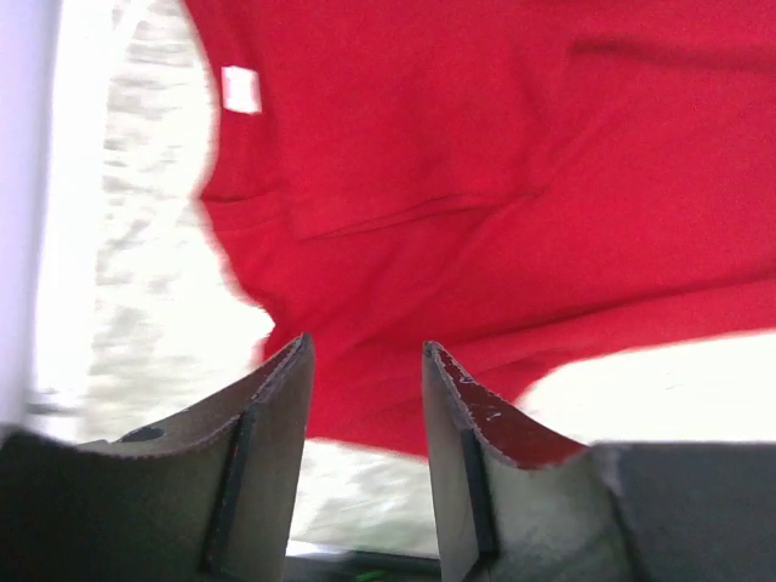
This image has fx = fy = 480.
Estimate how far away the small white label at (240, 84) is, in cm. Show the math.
Physical span ~ 3.0 cm
Opposite edges: (239, 66), (243, 113)
Apparent span = sqrt((243 - 239)**2 + (113 - 66)**2) = 47 px
Depth = focal length * physical span / apparent span = 480 * 3.0 / 47 = 30.6 cm
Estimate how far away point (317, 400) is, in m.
0.351
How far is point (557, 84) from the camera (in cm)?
32.2
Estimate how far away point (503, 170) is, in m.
0.332
